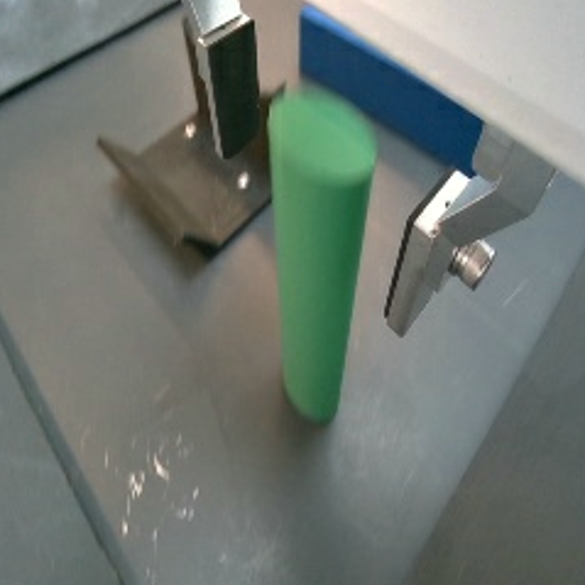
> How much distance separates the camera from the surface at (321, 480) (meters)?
0.226
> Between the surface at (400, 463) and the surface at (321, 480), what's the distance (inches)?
1.9
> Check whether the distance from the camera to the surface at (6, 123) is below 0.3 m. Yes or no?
No.
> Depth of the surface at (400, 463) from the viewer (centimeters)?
22.9
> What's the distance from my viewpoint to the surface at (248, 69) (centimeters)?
12.9
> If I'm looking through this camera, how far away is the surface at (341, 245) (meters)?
0.141
